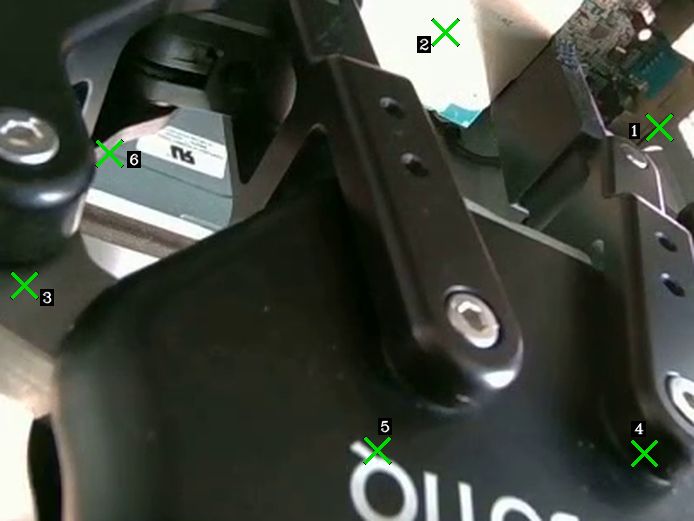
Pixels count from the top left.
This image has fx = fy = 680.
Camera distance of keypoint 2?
131 mm or so.
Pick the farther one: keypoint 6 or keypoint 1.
My answer is keypoint 1.
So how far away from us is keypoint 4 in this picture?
The camera is 66 mm from keypoint 4.
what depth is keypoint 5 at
About 56 mm.
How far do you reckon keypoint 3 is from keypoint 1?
Somewhere around 307 mm.
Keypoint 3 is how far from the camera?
Somewhere near 62 mm.
